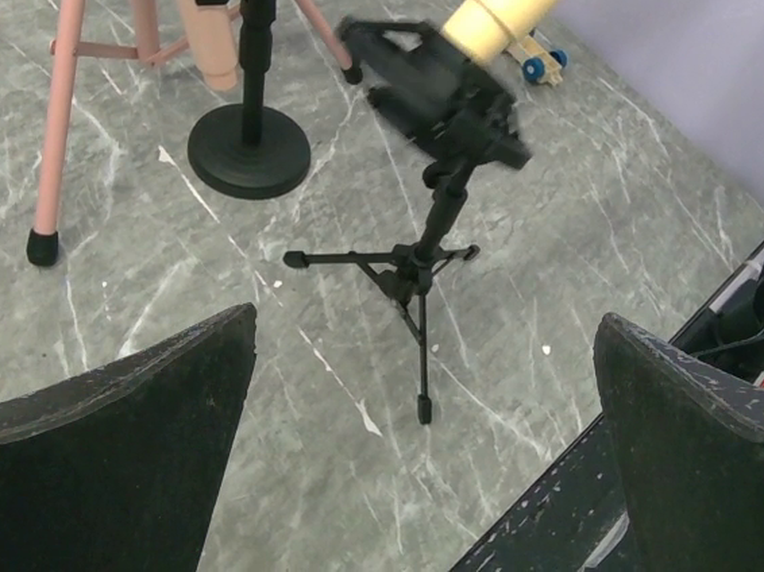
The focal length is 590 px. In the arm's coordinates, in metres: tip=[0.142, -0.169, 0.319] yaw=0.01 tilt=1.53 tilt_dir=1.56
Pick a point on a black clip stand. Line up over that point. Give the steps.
Black clip stand: pixel (249, 146)
Going straight down, the gripper lands at: (286, 542)
Gap right in the image ~ -0.092 m
Gap up in the image ~ 0.322 m
Image right, in the arm's axes = (cos(yaw), sin(yaw)) = (cos(0.01), sin(0.01)) = (1.000, 0.010)
Image up, in the arm's axes = (-sin(yaw), cos(yaw)) = (-0.010, 1.000)
Move = gap right * image right + gap up * image up = -0.092 * (1.000, 0.010) + 0.322 * (-0.010, 1.000) = (-0.095, 0.321) m
New position = tip + move = (0.142, -0.169) + (-0.095, 0.321) = (0.047, 0.152) m
Length of the move = sqrt((-0.095)**2 + 0.321**2) = 0.335 m
Lined up before the move (within 0.02 m)? 0.335 >= 0.02, so no
